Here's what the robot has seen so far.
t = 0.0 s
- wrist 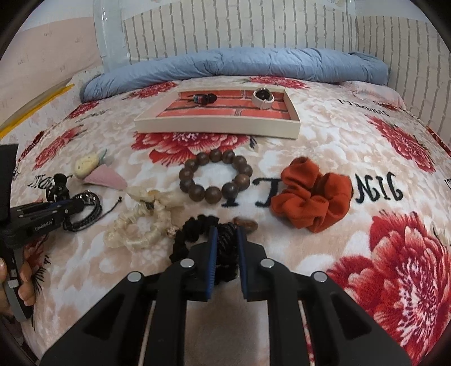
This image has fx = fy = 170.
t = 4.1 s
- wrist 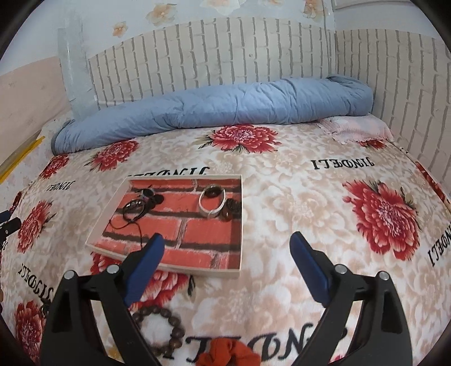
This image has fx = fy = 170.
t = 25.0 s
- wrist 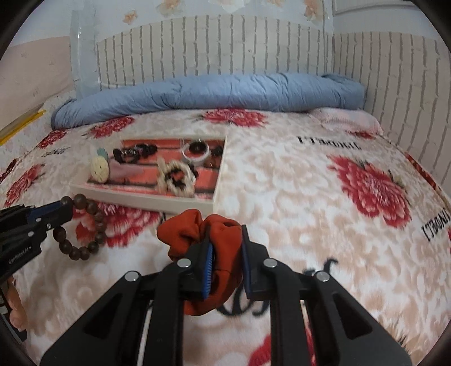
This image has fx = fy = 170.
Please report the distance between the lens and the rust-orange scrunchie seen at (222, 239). 101 millimetres
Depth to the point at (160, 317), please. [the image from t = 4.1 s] 202 millimetres
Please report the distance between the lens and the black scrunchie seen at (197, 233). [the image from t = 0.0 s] 134 millimetres
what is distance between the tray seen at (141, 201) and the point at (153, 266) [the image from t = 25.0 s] 110 millimetres
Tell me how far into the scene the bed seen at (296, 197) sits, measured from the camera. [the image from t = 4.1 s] 380 millimetres
